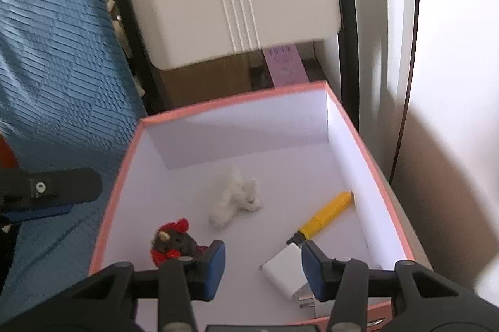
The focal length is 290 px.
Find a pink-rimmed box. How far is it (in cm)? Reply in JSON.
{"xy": [293, 139], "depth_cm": 46.1}
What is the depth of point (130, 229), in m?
0.336
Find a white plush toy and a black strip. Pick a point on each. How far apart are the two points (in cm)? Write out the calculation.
White plush toy: at (237, 195), depth ≈ 39.1 cm
Black strip: at (347, 36), depth ≈ 42.1 cm
Offset across the image ≈ 31.6 cm
Depth offset = 42.1 − 39.1 = 3.0 cm
Total distance = √(offset across the image² + depth offset²) = √(31.6² + 3.0²) = 31.7 cm
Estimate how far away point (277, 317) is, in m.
0.289
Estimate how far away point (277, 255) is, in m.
0.326
